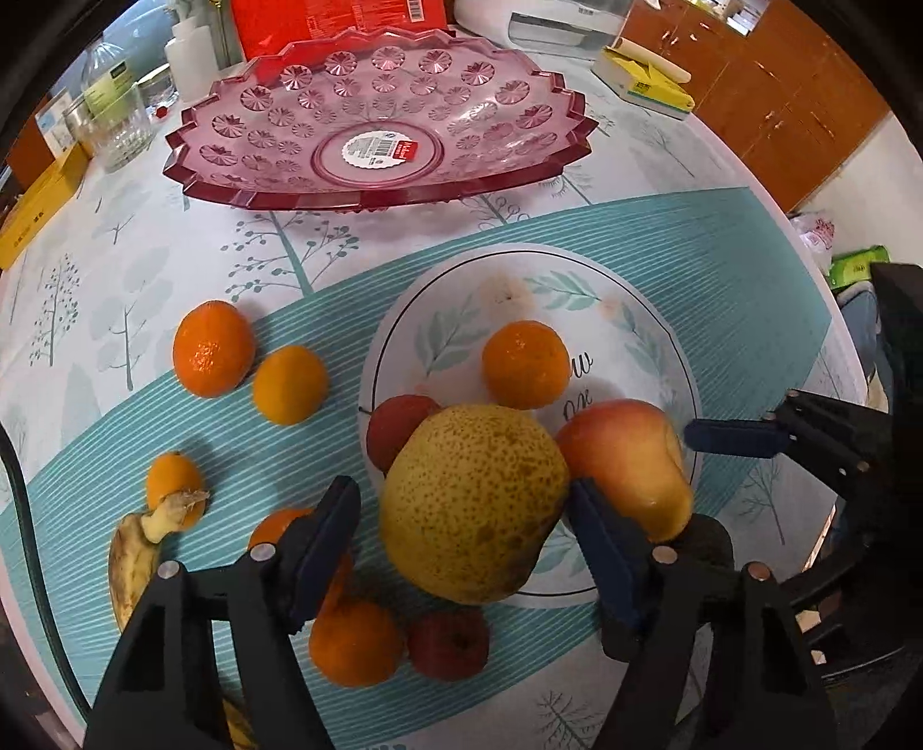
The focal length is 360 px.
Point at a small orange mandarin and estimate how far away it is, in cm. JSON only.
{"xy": [525, 364], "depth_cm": 14.3}
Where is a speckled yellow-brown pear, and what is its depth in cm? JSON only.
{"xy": [473, 502], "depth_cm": 9.1}
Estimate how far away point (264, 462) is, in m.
0.15
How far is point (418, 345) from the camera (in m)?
0.17
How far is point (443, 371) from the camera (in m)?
0.17
